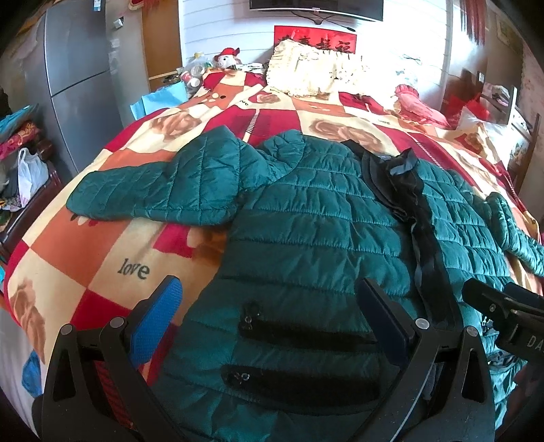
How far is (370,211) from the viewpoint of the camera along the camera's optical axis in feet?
0.805

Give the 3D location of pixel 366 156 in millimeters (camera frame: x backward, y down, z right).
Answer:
(-333, -117, 174)

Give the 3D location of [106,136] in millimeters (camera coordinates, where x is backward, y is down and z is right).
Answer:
(-1129, -652, -1228)

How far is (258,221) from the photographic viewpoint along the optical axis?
0.756 ft

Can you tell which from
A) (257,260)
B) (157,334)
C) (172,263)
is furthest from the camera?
(172,263)

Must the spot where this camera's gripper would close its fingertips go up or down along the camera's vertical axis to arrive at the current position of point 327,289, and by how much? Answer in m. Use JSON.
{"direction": "down", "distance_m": 0.025}

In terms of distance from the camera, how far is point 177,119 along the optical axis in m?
0.538

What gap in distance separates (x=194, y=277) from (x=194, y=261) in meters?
0.022

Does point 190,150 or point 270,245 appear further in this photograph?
point 190,150

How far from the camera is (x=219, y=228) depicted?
0.266 metres

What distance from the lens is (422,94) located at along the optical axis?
2.906 feet

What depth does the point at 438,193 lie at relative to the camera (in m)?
0.286

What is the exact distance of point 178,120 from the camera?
53.9cm

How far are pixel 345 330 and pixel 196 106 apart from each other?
0.739 metres

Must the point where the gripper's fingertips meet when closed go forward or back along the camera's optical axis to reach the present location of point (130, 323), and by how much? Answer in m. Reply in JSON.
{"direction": "back", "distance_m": 0.066}

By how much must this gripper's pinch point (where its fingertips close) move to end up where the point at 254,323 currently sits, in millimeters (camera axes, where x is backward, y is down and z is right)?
(-22, 46, -11)

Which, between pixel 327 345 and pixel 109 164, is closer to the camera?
pixel 327 345

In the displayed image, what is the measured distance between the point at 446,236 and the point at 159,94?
3.833 feet

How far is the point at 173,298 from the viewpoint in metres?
0.099

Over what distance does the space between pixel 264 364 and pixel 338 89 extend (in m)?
1.145

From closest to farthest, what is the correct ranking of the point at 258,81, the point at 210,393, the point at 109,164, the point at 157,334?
the point at 157,334 → the point at 210,393 → the point at 109,164 → the point at 258,81

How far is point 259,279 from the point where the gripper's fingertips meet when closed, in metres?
0.055

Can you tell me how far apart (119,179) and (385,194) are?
0.458 metres

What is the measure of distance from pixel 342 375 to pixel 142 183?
35.9cm

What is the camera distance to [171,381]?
11.2cm

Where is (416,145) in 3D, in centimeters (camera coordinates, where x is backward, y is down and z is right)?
(-49.4, -23.5, 45.2)

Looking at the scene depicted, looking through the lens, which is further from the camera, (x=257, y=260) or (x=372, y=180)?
(x=372, y=180)
